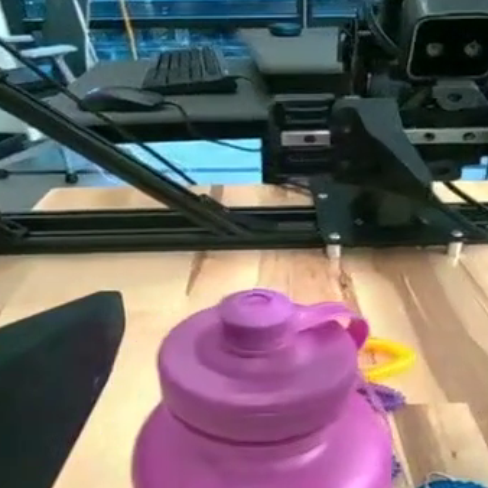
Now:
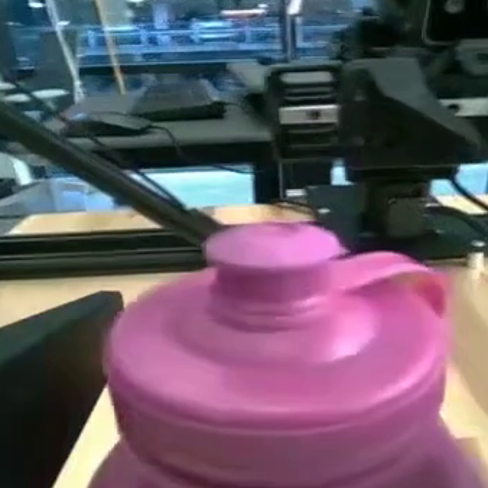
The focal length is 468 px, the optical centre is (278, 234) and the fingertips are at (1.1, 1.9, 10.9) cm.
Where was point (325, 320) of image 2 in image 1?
[285, 349]
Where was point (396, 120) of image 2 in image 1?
[375, 153]
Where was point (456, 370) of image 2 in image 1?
[419, 345]
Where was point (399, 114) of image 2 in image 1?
[379, 148]
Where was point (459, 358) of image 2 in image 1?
[423, 335]
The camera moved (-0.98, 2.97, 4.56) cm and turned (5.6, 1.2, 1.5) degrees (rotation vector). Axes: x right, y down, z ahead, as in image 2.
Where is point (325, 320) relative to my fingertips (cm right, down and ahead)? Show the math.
Match in image 1: (285, 349)
Lens distortion: small
With the camera's turn undone = (285, 349) rotated by (-5.6, -1.2, -1.5) degrees = (279, 399)
Disparity in y = 399 - 320 = 79 px
Pixels from centre = 399 - 234 = 165 px
Depth = (focal length × move down - pixels from centre × move ahead) / disparity = (468 × 2.97 - 165 × 4.56) / 79 = (1389.96 - 752.4) / 79 = 637.56 / 79 = 8.1 cm
Right of the camera = (x - centre x) × depth / focal length = (325 - 278) × 8.1 / 468 = 0.8 cm
Down from the camera = (y - centre y) × depth / focal length = (320 - 234) × 8.1 / 468 = 1.5 cm
From the fingertips = (right, down, depth) - fingertips = (0.8, 1.5, 8.1) - (1.1, 1.9, 10.9) = (-0.3, -0.4, -2.8) cm
Between the fingers? maybe
